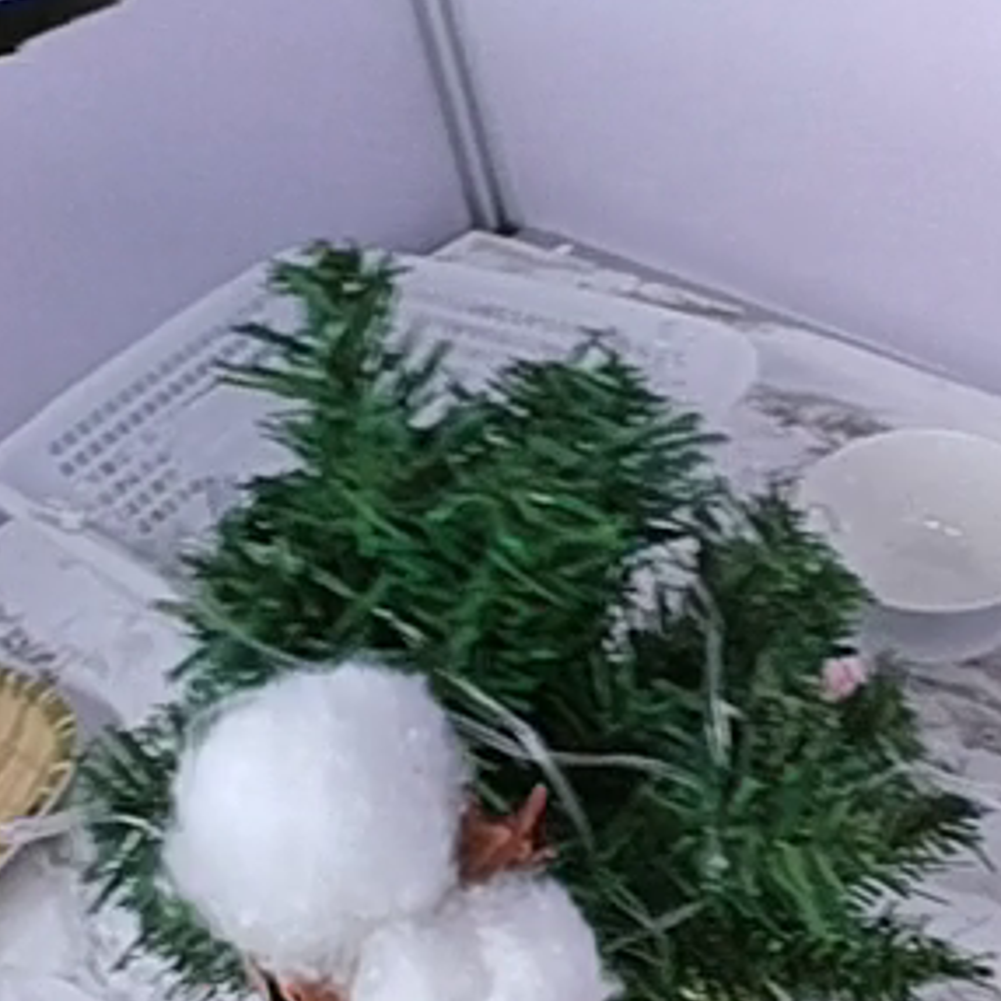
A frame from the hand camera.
The white cotton boll at pixel (320, 789), when compared with the white bowl at pixel (943, 519) in the photo, sits on the left.
For the white cotton boll at pixel (320, 789) versus the white bowl at pixel (943, 519) in the camera frame, the vertical direction is down.
toward the white bowl at pixel (943, 519), the camera-relative depth direction for the white cotton boll at pixel (320, 789): farther
